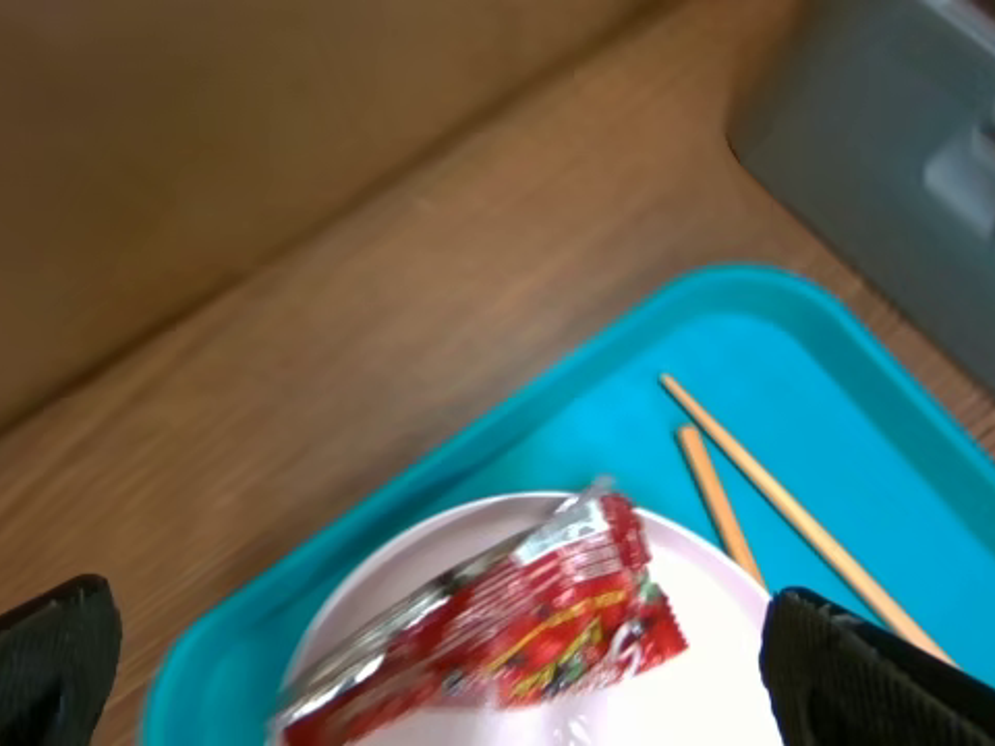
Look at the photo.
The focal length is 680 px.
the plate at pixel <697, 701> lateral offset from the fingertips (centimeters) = right by 9
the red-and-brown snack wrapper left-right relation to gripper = right
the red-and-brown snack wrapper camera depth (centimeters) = 20
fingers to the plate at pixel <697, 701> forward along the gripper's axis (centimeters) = 9
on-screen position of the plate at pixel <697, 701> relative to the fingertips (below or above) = below
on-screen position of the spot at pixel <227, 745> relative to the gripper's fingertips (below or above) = below
